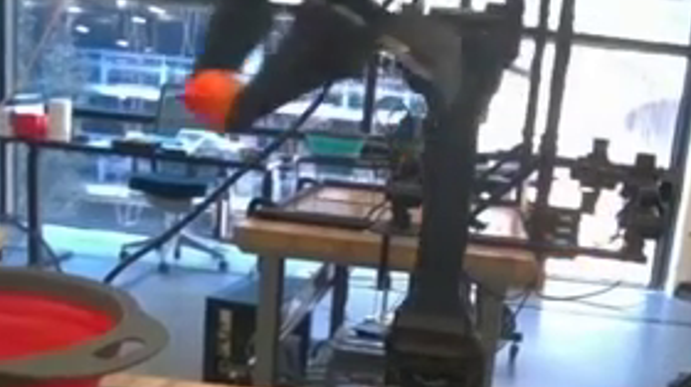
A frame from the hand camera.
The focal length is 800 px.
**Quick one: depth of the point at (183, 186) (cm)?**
376.0 cm

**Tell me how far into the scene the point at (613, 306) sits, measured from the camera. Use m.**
3.894 m

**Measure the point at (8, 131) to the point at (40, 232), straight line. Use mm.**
493 mm

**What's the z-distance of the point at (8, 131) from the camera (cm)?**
372.4 cm

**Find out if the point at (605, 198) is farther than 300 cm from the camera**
No

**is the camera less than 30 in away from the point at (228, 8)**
Yes

